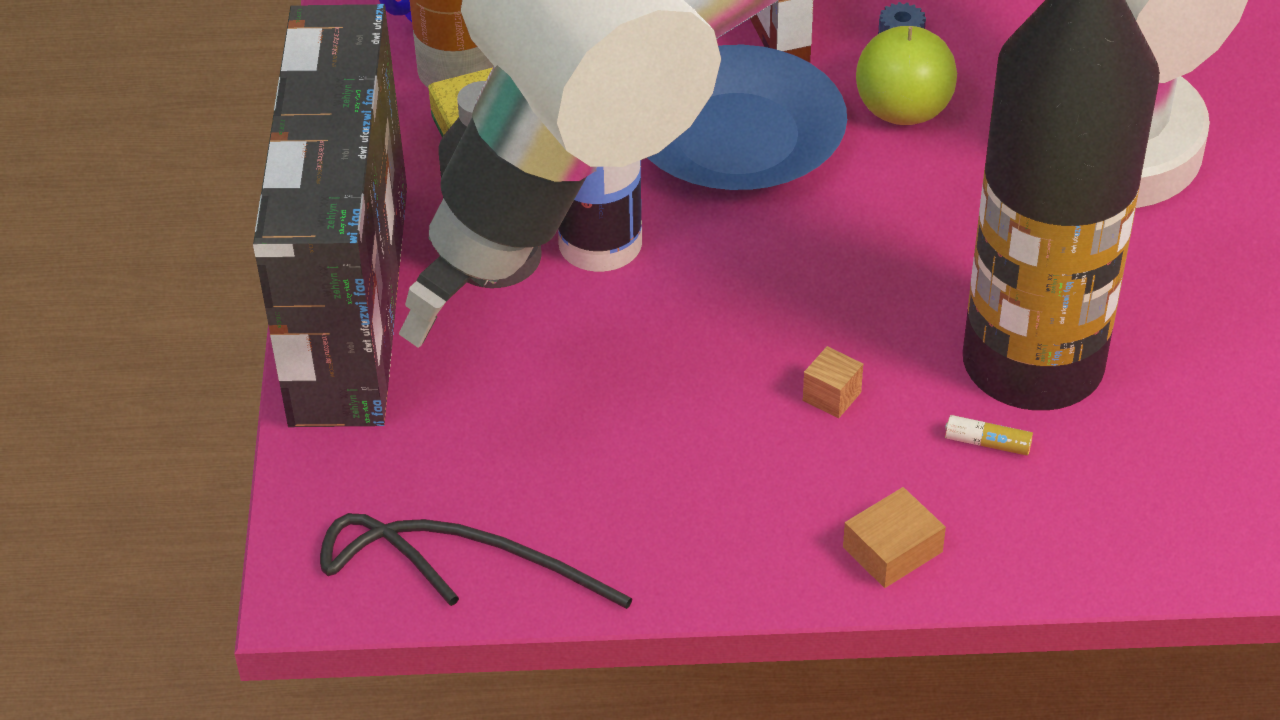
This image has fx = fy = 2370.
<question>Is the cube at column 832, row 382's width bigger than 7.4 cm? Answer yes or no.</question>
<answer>no</answer>
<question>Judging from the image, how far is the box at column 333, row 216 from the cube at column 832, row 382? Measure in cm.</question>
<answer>around 31 cm</answer>
